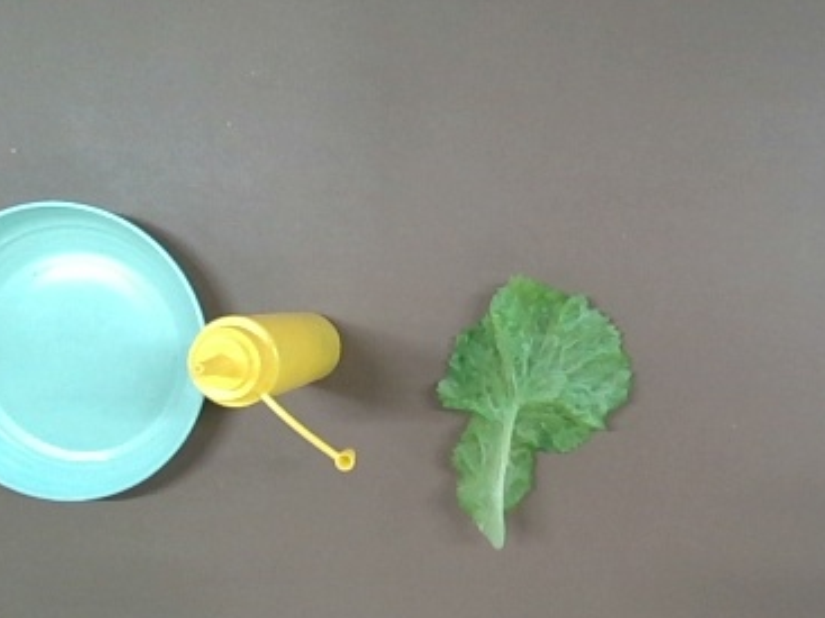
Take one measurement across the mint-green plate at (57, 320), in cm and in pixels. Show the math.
Real span ~ 19.8 cm
Opposite edges: (58, 203), (58, 500)
Apparent span = 500 - 203 = 297 px
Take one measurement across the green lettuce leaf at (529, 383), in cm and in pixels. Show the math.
Real span ~ 14.0 cm
Opposite edges: (456, 468), (594, 308)
Apparent span = sqrt((594 - 456)**2 + (468 - 308)**2) = 211 px
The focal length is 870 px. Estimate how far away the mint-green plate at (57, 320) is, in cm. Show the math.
Depth = focal length * real span / apparent span = 870 * 19.8 / 297 = 58.0 cm
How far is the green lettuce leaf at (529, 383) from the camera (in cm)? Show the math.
Depth = focal length * real span / apparent span = 870 * 14.0 / 211 = 57.7 cm
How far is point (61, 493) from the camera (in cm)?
58.3
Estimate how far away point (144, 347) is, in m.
0.586
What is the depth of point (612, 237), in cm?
57.9
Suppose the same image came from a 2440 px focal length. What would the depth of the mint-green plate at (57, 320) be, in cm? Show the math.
Depth = focal length * real span / apparent span = 2440 * 19.8 / 297 = 162.7 cm
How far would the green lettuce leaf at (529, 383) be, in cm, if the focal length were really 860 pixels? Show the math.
Depth = focal length * real span / apparent span = 860 * 14.0 / 211 = 57.1 cm
